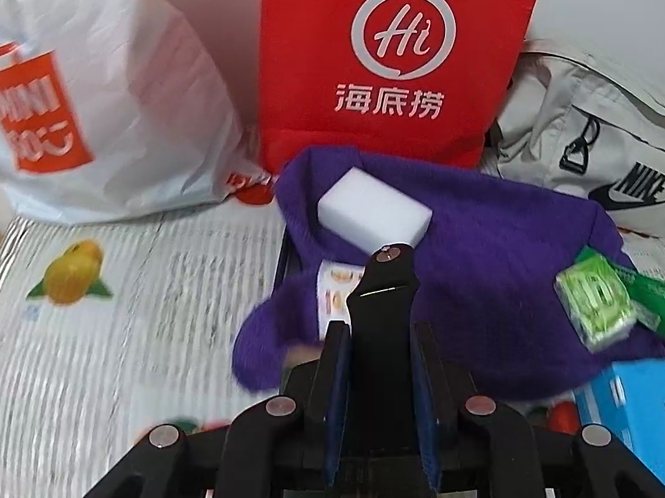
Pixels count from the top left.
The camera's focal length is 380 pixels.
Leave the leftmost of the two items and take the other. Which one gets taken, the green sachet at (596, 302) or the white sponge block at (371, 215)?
The green sachet
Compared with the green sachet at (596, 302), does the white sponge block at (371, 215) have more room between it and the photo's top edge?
No
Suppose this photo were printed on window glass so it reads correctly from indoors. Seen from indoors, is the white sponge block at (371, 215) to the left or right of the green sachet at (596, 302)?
Left
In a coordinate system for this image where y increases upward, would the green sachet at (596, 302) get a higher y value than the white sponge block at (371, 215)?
No
